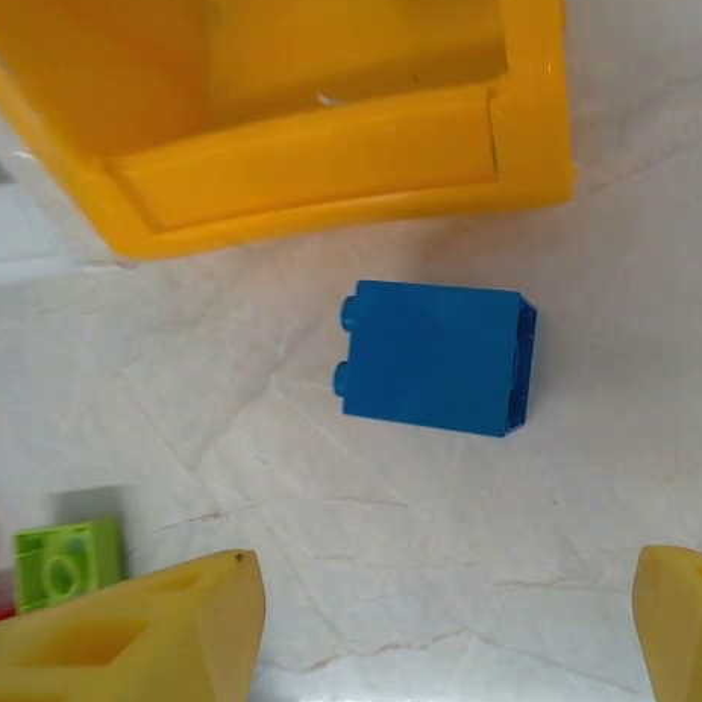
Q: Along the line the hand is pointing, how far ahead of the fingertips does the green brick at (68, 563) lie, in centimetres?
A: 6.7 centimetres
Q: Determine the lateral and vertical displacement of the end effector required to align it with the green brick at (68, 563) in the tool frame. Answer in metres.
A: 0.116 metres to the left and 0.066 metres down
